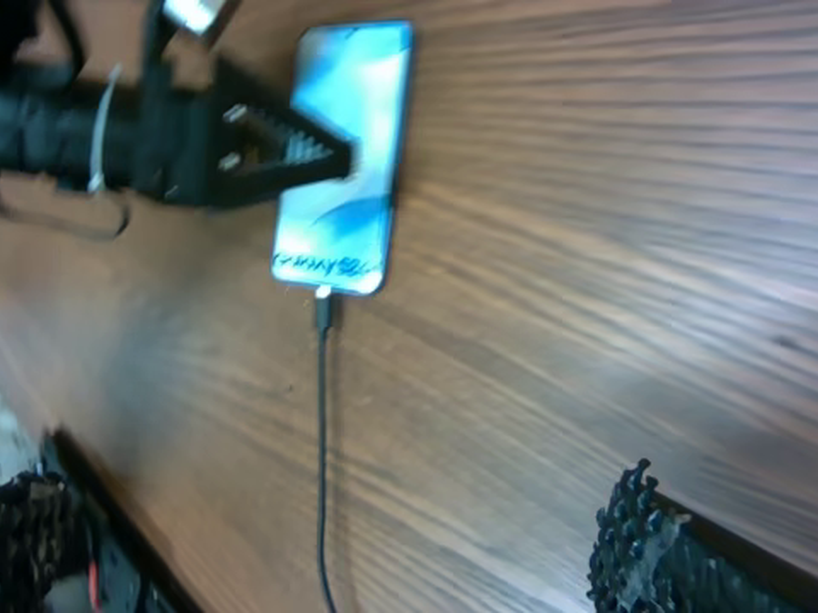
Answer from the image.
Prompt: Would the hand remain short of the phone following a 50 cm forward move along its axis? True or false?
Response: false

Prompt: Determine the left-right offset of the phone from the fingertips.
Response: left 0.7 cm

